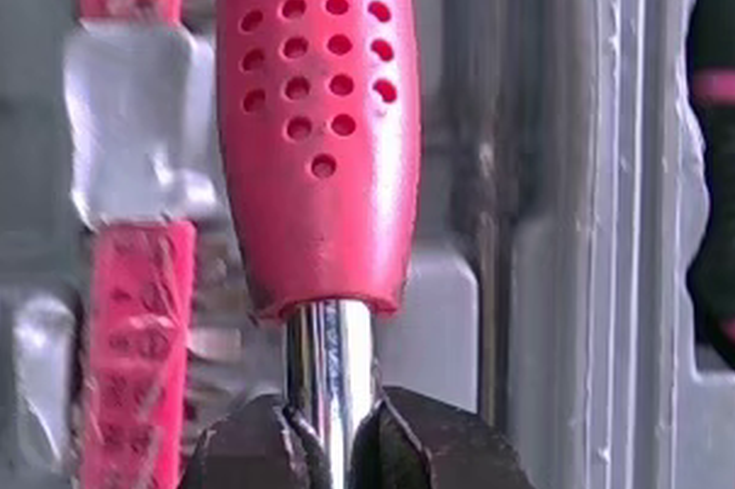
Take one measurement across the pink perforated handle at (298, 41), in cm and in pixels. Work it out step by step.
True size ≈ 2.1 cm
Edge pixels: (220, 41), (414, 41)
Size in pixels = 414 - 220 = 194 px
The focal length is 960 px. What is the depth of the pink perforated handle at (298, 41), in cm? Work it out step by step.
Depth = focal length · true size / size in pixels = 960 · 2.1 / 194 = 10.4 cm
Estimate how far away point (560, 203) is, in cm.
15.5
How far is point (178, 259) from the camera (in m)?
0.155
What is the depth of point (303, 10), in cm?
10.1
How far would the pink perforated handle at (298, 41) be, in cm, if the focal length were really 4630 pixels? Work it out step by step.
Depth = focal length · true size / size in pixels = 4630 · 2.1 / 194 = 50.1 cm
